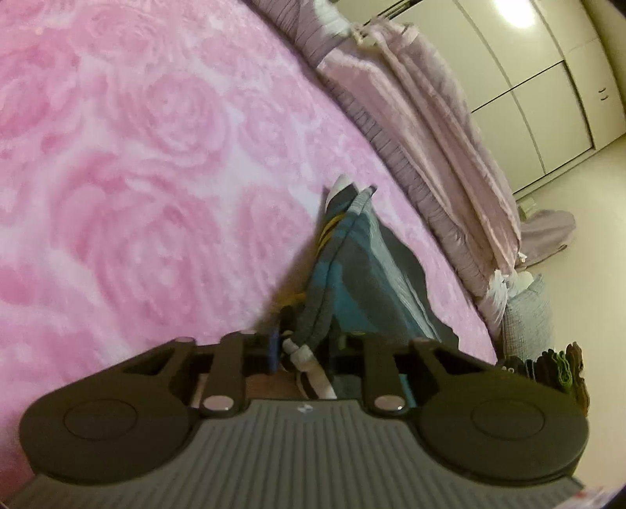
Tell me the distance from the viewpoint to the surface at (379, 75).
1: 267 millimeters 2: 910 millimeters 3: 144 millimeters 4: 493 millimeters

4

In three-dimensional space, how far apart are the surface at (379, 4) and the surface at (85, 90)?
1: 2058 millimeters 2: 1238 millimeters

1

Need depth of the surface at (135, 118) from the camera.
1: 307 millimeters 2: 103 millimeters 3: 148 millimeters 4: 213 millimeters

3

